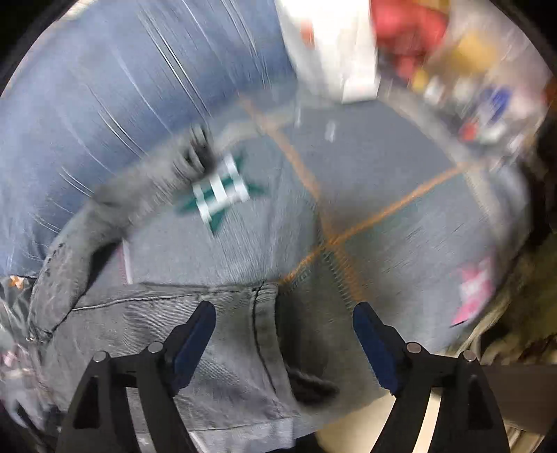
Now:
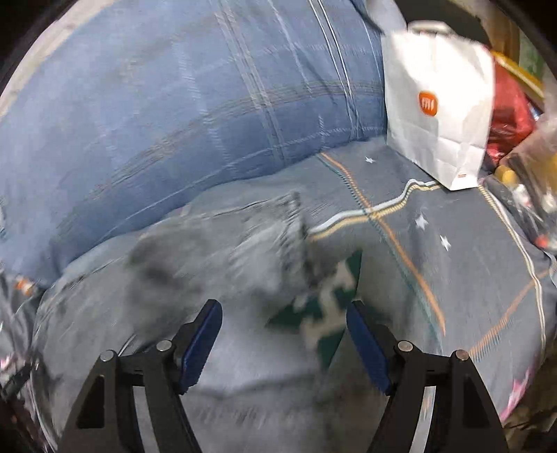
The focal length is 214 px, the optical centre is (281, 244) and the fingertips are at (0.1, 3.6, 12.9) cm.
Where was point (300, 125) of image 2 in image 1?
[215, 83]
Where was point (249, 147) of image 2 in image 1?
[176, 108]
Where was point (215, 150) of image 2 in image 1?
[150, 117]
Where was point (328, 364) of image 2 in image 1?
[214, 229]
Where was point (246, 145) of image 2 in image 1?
[174, 107]
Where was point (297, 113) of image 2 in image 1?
[210, 75]
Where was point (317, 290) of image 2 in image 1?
[206, 178]
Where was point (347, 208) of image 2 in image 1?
[242, 130]
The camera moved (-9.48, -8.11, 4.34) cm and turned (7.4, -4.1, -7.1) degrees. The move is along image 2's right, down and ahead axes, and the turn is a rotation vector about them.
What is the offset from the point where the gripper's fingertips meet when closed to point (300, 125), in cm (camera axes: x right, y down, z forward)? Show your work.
Match in image 1: (215, 83)
Lens distortion: too large to triangulate
Estimated depth ≈ 28.2 cm
Right of the camera ≈ 2.9 cm
Down from the camera ≈ -17.6 cm
Offset = (right, down, depth) - fingertips = (2.9, -17.6, 28.2) - (0.1, 3.6, 12.9) = (2.8, -21.2, 15.3) cm
If I closed now, would that point be between the fingertips? no
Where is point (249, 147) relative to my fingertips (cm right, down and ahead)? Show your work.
Match in image 1: (176, 108)
Lens distortion: too large to triangulate
Estimated depth ≈ 29.8 cm
Right of the camera ≈ -4.9 cm
Down from the camera ≈ -14.7 cm
Offset = (right, down, depth) - fingertips = (-4.9, -14.7, 29.8) - (0.1, 3.6, 12.9) = (-5.0, -18.3, 16.9) cm
If I closed now, would that point be between the fingertips? no
